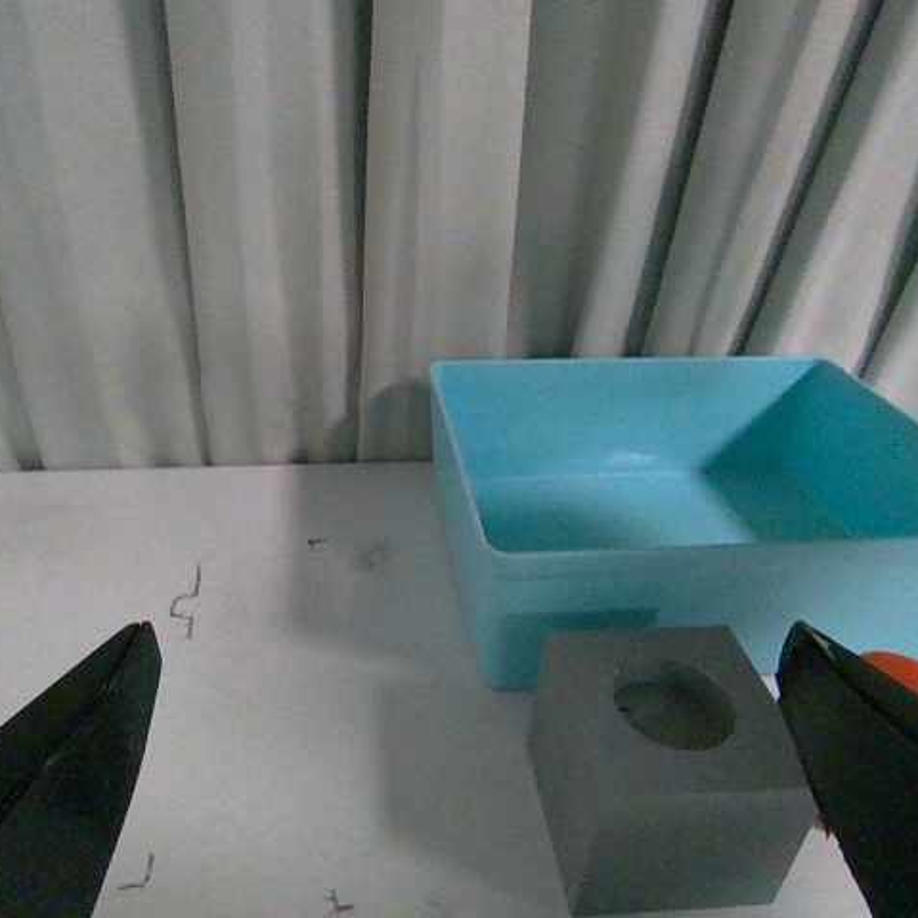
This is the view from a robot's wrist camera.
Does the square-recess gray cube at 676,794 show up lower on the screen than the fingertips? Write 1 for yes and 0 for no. 1.
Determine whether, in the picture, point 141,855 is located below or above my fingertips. Below.
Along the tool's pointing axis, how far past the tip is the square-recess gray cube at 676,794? Around 0.106 metres.
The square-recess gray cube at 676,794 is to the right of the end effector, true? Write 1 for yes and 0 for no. 1
